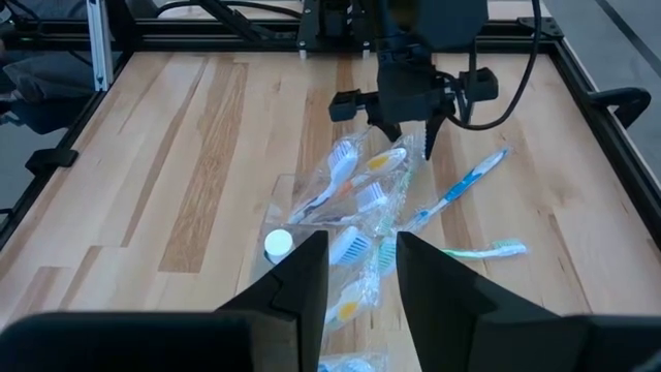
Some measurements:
Q: depth from camera for the toothbrush at pixel [420, 218]
A: From the look of it, the toothbrush at pixel [420, 218] is 15.0 inches from the camera.
Q: How far should the hand move laterally to line up with the toothbrush at pixel [420, 218]?
A: With respect to the gripper tips, the lateral displacement of the toothbrush at pixel [420, 218] is 3.6 inches right.
